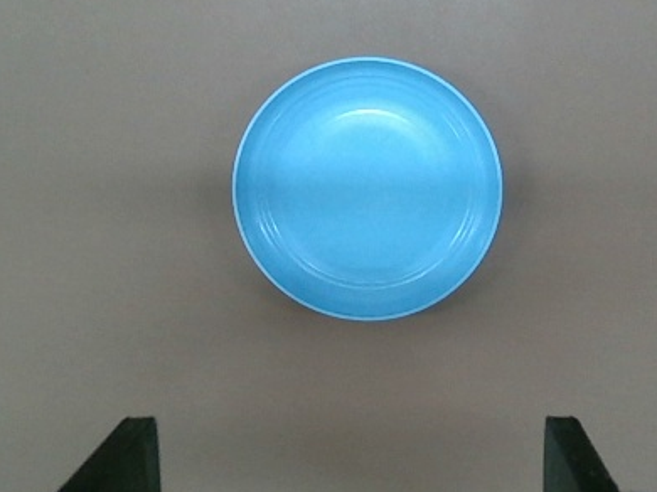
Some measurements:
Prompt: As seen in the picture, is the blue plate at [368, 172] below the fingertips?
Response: no

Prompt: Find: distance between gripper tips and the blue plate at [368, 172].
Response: around 34.0 centimeters

